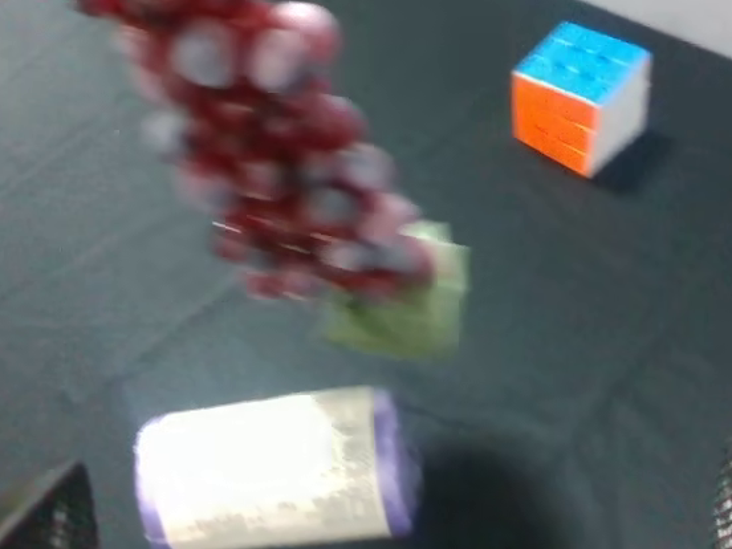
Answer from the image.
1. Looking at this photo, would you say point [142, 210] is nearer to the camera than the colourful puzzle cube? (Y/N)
N
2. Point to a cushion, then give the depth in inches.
Cushion not found
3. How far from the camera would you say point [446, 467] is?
15.0 inches
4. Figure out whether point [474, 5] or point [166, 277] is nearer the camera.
Point [166, 277]
